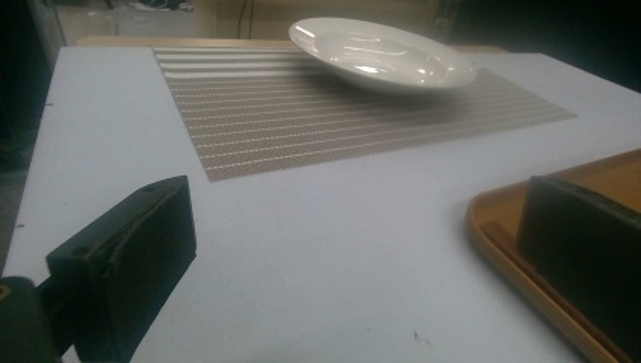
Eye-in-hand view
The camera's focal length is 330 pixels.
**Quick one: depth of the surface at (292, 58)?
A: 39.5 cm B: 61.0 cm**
A: 39.5 cm

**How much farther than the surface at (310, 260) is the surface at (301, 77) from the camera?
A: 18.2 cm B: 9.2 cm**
A: 18.2 cm

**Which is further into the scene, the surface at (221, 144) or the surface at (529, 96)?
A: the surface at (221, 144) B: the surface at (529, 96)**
B: the surface at (529, 96)

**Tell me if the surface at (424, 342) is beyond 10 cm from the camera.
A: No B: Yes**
B: Yes

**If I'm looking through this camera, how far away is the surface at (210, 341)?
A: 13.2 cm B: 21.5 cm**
A: 13.2 cm

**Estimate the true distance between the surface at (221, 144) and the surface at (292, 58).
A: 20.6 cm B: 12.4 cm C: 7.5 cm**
A: 20.6 cm

